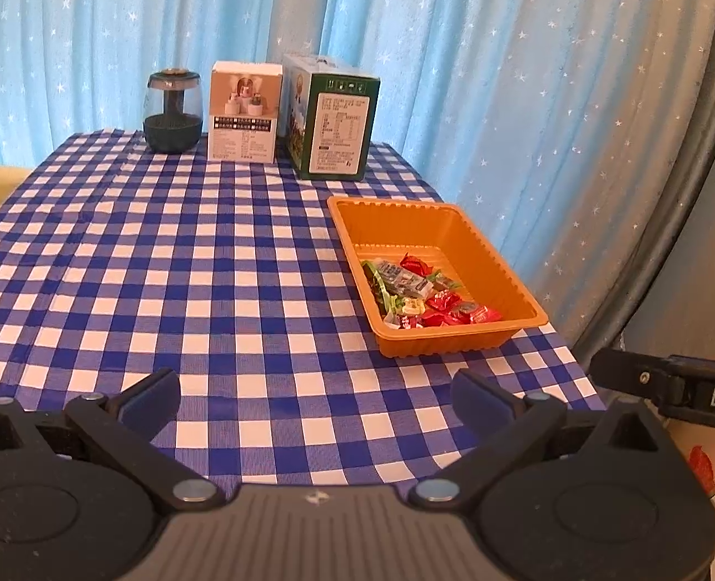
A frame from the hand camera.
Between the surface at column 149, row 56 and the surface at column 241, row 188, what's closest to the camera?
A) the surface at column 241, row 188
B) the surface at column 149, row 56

A

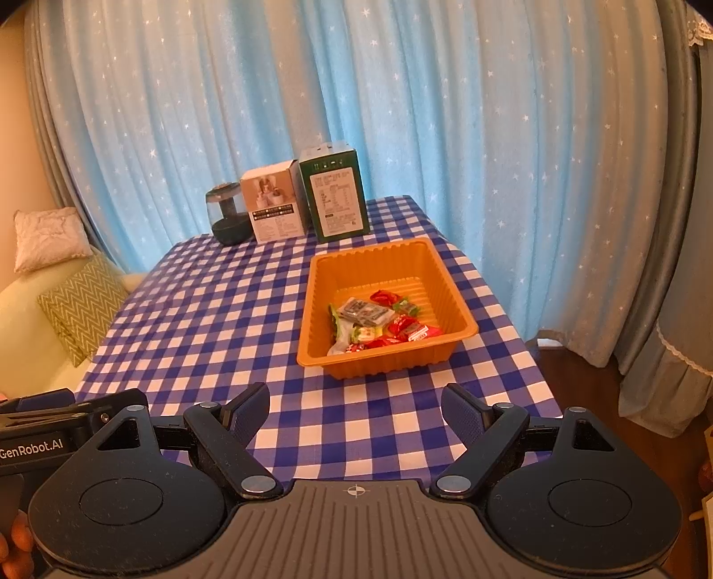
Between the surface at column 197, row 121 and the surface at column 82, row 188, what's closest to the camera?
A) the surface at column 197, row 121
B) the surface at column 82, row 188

A

